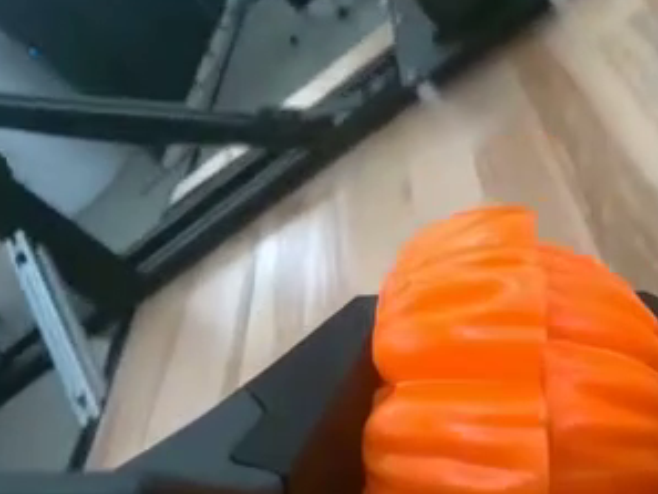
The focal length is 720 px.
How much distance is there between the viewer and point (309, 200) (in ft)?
1.723

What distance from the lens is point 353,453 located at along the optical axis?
0.083m

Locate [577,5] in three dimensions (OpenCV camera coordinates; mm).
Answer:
(159, -155, 434)

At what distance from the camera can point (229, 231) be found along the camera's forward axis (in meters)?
0.579

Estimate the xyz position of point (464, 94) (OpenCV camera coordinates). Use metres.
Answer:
(0.090, -0.101, 0.464)

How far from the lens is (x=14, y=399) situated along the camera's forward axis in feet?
2.236

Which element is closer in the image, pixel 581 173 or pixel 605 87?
pixel 581 173

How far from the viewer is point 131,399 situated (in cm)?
52.2

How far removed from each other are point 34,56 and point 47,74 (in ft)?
0.378

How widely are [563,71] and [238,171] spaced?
30.2cm

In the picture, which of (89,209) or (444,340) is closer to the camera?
(444,340)

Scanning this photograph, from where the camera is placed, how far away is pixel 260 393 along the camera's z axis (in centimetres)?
7.5

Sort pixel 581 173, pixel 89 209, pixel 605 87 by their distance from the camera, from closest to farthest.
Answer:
pixel 581 173
pixel 605 87
pixel 89 209

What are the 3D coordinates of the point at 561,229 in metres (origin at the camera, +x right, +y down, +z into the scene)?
(0.107, -0.008, 0.319)

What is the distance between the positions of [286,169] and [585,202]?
0.272 m

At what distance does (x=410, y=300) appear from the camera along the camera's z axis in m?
0.078

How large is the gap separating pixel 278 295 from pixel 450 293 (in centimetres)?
39.7

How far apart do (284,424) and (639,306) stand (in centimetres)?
4.1

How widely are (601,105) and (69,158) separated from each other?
407.0 centimetres

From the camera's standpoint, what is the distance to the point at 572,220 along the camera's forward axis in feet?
1.043

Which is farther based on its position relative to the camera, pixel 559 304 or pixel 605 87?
pixel 605 87

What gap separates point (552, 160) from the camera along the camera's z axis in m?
0.354

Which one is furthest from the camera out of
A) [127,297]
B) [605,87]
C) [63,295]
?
[127,297]
